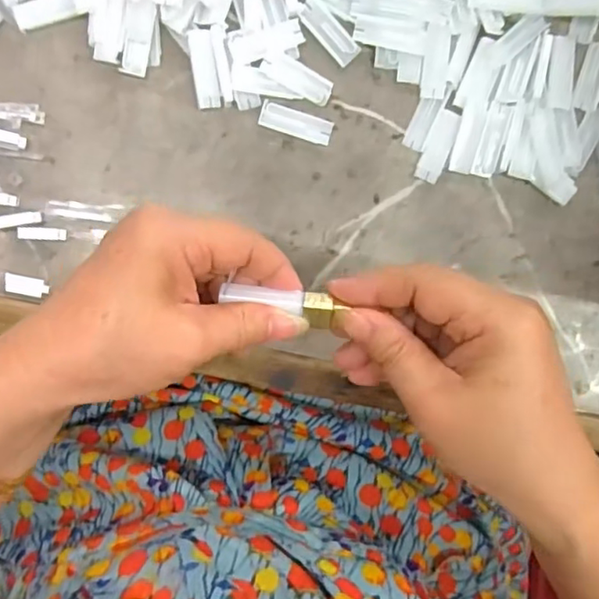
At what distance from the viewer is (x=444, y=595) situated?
0.38 m

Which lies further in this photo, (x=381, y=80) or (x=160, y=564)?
(x=381, y=80)

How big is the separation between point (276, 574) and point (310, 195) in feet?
0.66

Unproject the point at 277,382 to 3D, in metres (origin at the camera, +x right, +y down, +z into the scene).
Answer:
(-0.012, 0.046, 0.325)

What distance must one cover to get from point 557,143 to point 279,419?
24.4 cm

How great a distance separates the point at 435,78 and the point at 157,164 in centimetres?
16.7

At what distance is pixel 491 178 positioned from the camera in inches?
13.89

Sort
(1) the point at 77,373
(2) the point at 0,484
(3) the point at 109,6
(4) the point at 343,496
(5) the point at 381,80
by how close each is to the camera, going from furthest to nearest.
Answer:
1. (4) the point at 343,496
2. (5) the point at 381,80
3. (3) the point at 109,6
4. (2) the point at 0,484
5. (1) the point at 77,373

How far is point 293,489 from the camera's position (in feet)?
1.16

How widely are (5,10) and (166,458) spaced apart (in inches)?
10.92

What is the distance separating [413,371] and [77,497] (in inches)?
9.47

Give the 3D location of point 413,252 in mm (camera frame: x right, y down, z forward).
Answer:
(66, -28, 351)

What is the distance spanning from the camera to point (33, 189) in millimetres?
324

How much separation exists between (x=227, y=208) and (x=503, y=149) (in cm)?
16.1

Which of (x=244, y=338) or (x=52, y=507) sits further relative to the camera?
(x=52, y=507)

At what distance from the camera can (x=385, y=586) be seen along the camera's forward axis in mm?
304

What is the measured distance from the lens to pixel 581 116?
349mm

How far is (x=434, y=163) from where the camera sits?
346 mm

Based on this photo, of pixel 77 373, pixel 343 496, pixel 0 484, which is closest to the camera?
pixel 77 373

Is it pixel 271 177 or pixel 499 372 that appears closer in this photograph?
pixel 499 372

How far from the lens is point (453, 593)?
386 mm

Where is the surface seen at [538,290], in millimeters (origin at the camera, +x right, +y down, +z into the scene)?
(140, -5, 357)

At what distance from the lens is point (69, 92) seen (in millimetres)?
327
